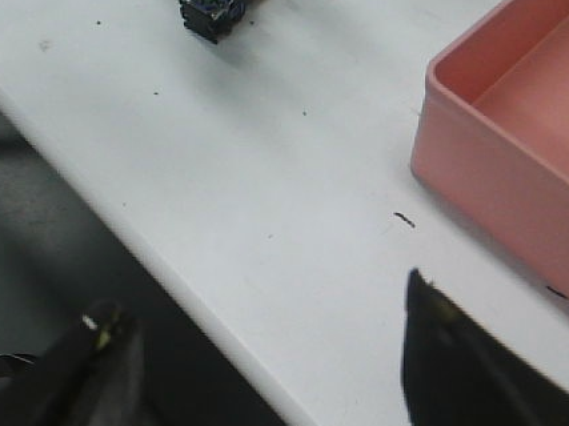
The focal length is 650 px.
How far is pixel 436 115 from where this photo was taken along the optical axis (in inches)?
14.39

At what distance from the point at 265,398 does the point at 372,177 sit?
0.157 metres

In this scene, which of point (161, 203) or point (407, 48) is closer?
point (161, 203)

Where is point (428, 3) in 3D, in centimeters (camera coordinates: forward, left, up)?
(50.9, -11.2, 16.4)

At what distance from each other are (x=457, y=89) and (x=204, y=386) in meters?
0.804

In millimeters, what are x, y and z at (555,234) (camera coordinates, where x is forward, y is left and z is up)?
(365, -146, -11)

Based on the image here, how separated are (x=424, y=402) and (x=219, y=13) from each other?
399 mm

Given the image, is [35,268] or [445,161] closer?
[445,161]

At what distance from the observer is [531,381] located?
0.279 feet

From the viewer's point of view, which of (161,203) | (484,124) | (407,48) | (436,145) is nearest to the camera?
(484,124)

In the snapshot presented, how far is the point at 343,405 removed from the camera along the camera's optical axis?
37.5 cm

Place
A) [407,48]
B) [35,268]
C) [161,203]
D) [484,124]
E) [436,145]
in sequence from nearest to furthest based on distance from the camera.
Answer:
[484,124] → [436,145] → [161,203] → [407,48] → [35,268]

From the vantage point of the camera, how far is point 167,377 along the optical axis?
109.7 centimetres

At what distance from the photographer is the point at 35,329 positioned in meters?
1.119

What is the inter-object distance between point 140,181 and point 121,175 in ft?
0.044

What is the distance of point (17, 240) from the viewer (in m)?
1.186

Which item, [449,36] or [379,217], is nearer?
[379,217]

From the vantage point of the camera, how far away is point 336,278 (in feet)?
1.335

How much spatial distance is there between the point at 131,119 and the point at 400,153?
187mm

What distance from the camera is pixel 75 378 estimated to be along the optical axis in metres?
0.086

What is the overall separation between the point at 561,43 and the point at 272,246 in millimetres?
267

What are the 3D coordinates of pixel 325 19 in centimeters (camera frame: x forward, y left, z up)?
(49.8, -3.2, 14.9)

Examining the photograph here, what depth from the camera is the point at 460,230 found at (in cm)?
42.5
